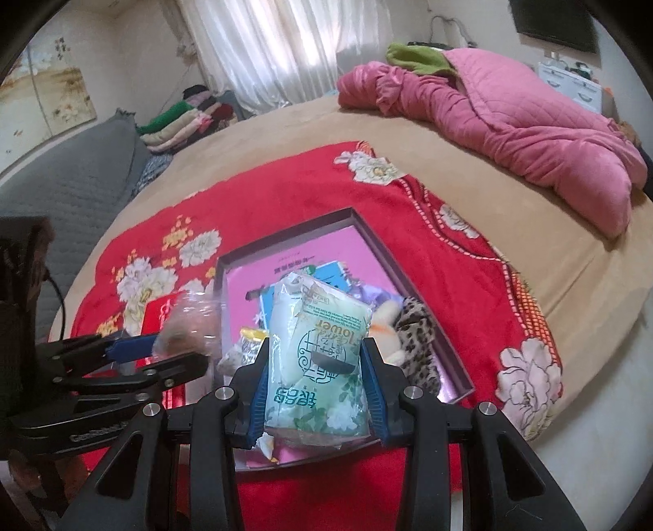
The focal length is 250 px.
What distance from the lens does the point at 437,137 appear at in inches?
23.35

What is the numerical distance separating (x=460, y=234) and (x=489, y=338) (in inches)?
6.15

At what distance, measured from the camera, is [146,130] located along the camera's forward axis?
1328 mm

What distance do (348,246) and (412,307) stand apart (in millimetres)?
182

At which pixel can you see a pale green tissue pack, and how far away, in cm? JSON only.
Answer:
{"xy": [316, 355], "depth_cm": 10.3}

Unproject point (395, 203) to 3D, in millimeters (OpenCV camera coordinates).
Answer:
(120, -122, 382)

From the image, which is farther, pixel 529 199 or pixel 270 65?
pixel 270 65

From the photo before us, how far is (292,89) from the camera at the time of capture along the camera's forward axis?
2050 mm

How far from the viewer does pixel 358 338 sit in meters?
0.113

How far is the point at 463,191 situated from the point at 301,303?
430mm

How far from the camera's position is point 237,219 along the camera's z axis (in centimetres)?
49.6

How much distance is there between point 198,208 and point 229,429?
0.631m

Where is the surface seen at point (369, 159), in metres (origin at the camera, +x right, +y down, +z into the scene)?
(0.104, -0.260, 0.495)

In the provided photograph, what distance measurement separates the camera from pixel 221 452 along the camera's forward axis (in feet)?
0.171

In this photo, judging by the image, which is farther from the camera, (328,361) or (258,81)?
(258,81)

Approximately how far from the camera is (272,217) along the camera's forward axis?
46.3 cm

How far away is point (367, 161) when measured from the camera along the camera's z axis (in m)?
0.493

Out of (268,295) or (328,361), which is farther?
(268,295)
